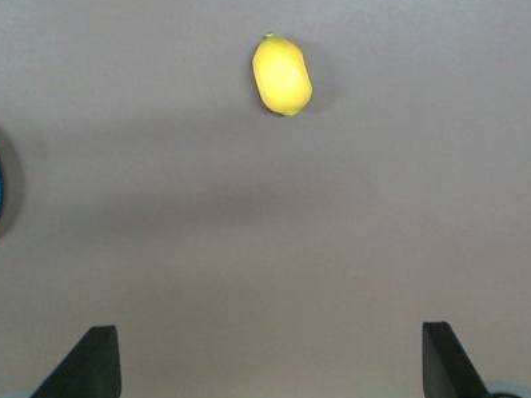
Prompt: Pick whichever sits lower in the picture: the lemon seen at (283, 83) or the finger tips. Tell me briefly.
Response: In the picture, the finger tips appear lower than the lemon seen at (283, 83).

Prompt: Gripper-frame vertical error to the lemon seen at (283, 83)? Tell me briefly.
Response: It's 77 mm up in the gripper's frame.

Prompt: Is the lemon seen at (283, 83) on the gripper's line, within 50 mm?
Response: Nope

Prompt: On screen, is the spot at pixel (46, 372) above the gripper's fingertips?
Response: Nope.

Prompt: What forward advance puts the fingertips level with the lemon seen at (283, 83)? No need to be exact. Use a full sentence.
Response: Projected onto the approach axis, the distance from the fingertips to the lemon seen at (283, 83) comes to 396 mm.

